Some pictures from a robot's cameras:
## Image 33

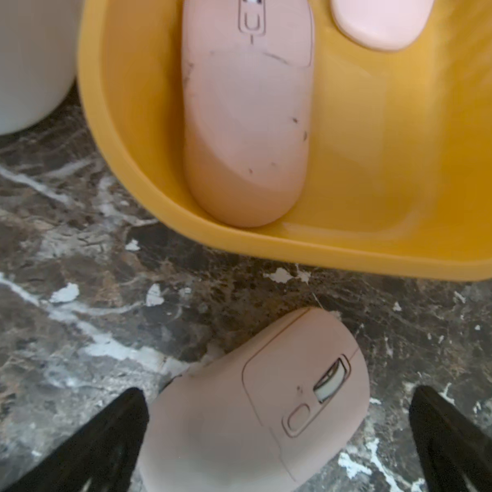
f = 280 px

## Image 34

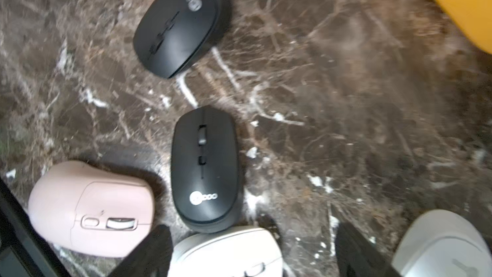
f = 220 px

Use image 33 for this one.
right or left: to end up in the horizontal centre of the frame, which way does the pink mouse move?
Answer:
Left
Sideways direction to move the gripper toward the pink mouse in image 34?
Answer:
Left
